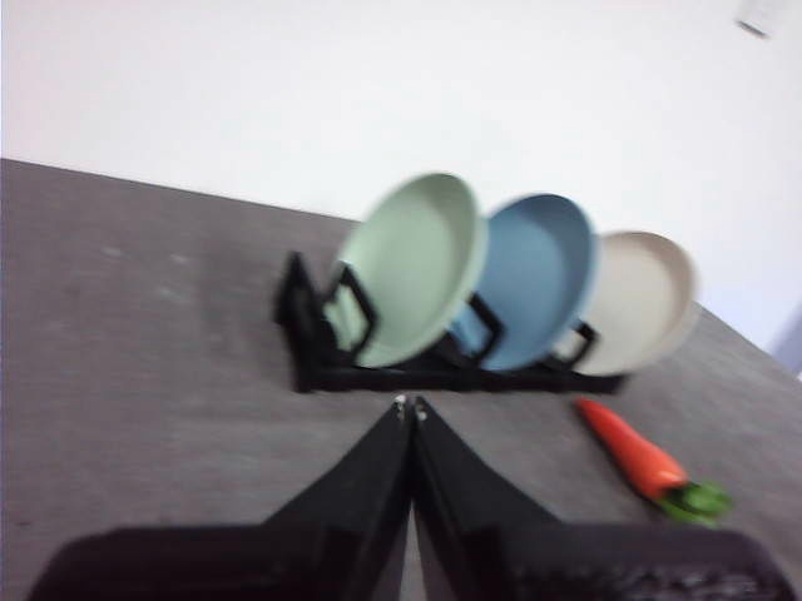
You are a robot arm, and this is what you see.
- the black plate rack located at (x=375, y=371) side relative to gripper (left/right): Left
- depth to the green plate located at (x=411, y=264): 558 millimetres
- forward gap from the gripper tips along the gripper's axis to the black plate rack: 355 millimetres
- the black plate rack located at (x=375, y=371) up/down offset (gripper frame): 173 millimetres down
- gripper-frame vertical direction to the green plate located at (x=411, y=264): Down
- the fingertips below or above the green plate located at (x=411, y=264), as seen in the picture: Below
